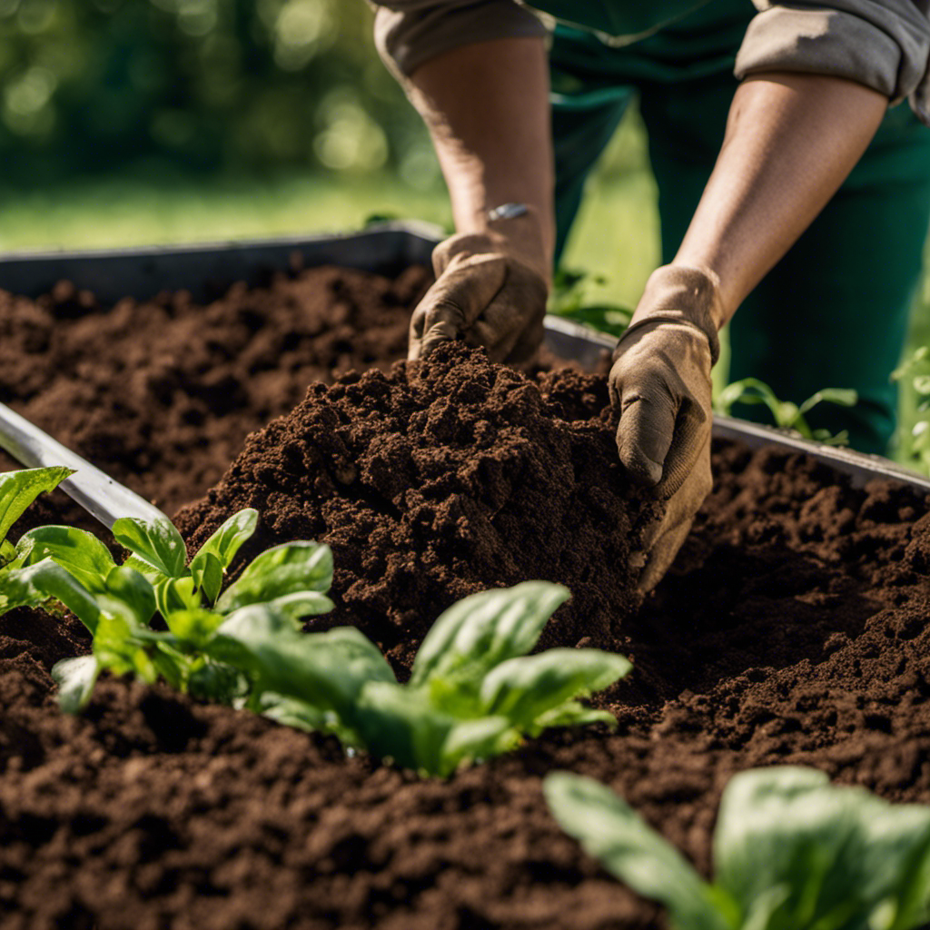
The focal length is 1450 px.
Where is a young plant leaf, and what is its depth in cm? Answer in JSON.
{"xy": [300, 658], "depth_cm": 64.8}
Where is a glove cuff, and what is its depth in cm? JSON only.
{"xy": [499, 242], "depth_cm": 107.6}
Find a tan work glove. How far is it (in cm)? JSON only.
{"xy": [667, 404], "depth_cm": 87.9}
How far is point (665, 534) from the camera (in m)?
0.911
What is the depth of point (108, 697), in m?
0.700
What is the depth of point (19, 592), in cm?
74.4
